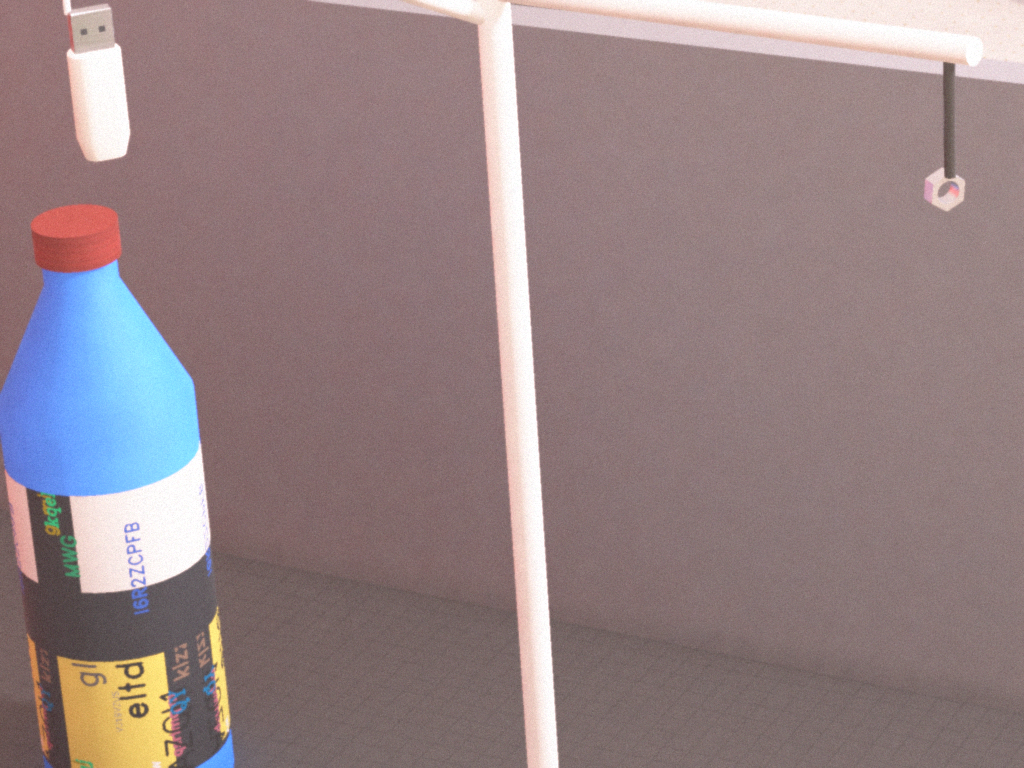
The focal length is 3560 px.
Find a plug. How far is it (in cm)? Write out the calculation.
Pixel: (97, 84)
Opposite edges: (71, 86), (123, 80)
Apparent size = √((123 - 71)² + (86 - 80)²) = 52 px
Real size ≈ 1.5 cm
Depth = focal length × real size / apparent size = 3560 × 1.5 / 52 = 102.7 cm
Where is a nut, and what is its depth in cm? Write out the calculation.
Pixel: (951, 197)
Opposite edges: (925, 179), (963, 199)
Apparent size = √((963 - 925)² + (199 - 179)²) = 43 px
Real size ≈ 1.2 cm
Depth = focal length × real size / apparent size = 3560 × 1.2 / 43 = 99.3 cm
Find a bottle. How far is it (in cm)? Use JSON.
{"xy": [110, 519], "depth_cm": 124.0}
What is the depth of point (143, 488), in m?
1.240
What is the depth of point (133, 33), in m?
1.414
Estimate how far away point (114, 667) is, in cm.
126.4
